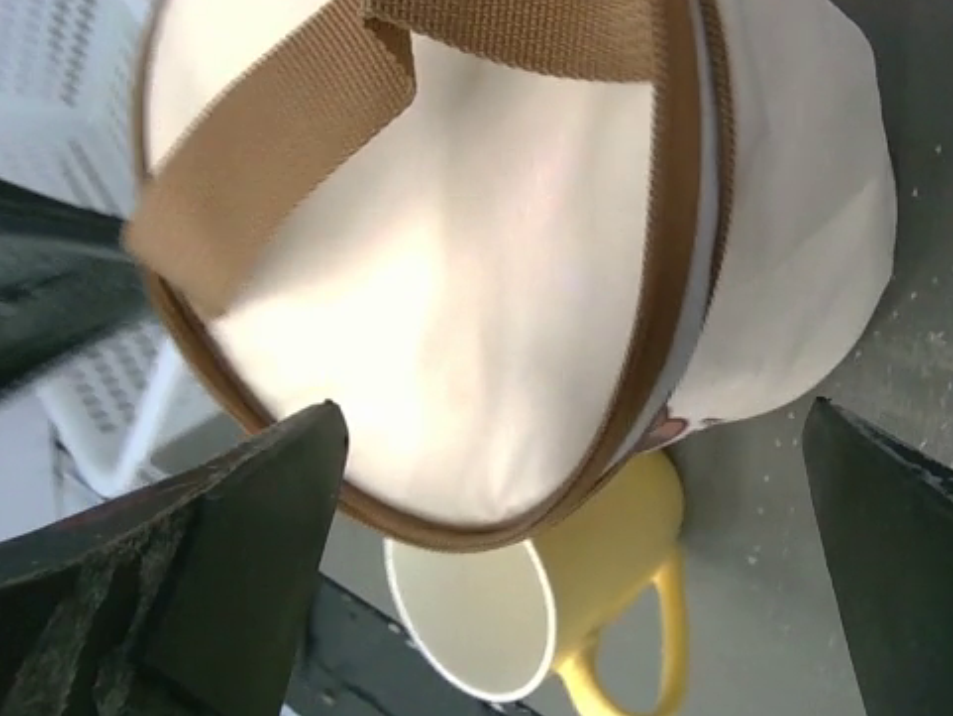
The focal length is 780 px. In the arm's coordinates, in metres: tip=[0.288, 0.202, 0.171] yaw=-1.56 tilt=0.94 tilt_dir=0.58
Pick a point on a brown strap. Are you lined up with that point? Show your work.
Brown strap: pixel (547, 0)
Spot straight below the gripper: (842, 328)
Error right in the image ~ 0.006 m (as if seen from straight overhead; perspective puts the point's pixel left of the landing spot)
Error up in the image ~ 0.073 m
Image right, in the arm's axes = (cos(yaw), sin(yaw)) = (cos(-1.56), sin(-1.56)) = (0.011, -1.000)
Image up, in the arm's axes = (-sin(yaw), cos(yaw)) = (1.000, 0.011)
Move = error right * image right + error up * image up = 0.006 * (0.011, -1.000) + 0.073 * (1.000, 0.011) = (0.073, -0.005) m
Target = tip + move = (0.288, 0.202) + (0.073, -0.005) = (0.361, 0.197) m
Distance to move = sqrt(0.073**2 + (-0.005)**2) = 0.073 m
Lined up (within 0.02 m)? 0.073 >= 0.02, so no
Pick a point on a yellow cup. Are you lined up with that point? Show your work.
Yellow cup: pixel (508, 615)
Spot straight below the gripper: (842, 328)
Error right in the image ~ -0.101 m
Error up in the image ~ -0.113 m
Image right, in the arm's axes = (cos(yaw), sin(yaw)) = (cos(-1.56), sin(-1.56)) = (0.011, -1.000)
Image up, in the arm's axes = (-sin(yaw), cos(yaw)) = (1.000, 0.011)
Move = error right * image right + error up * image up = -0.101 * (0.011, -1.000) + (-0.113) * (1.000, 0.011) = (-0.114, 0.100) m
Target = tip + move = (0.288, 0.202) + (-0.114, 0.100) = (0.174, 0.302) m
Distance to move = sqrt((-0.114)**2 + 0.100**2) = 0.152 m
Lined up (within 0.02 m)? 0.152 >= 0.02, so no
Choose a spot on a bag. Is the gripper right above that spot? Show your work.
Bag: pixel (512, 157)
Spot straight below the gripper: (842, 328)
Error right in the image ~ -0.004 m
Error up in the image ~ 0.049 m
Image right, in the arm's axes = (cos(yaw), sin(yaw)) = (cos(-1.56), sin(-1.56)) = (0.011, -1.000)
Image up, in the arm's axes = (-sin(yaw), cos(yaw)) = (1.000, 0.011)
Move = error right * image right + error up * image up = -0.004 * (0.011, -1.000) + 0.049 * (1.000, 0.011) = (0.049, 0.005) m
Target = tip + move = (0.288, 0.202) + (0.049, 0.005) = (0.337, 0.207) m
Distance to move = sqrt(0.049**2 + 0.005**2) = 0.049 m
Lined up (within 0.02 m)? 0.049 >= 0.02, so no
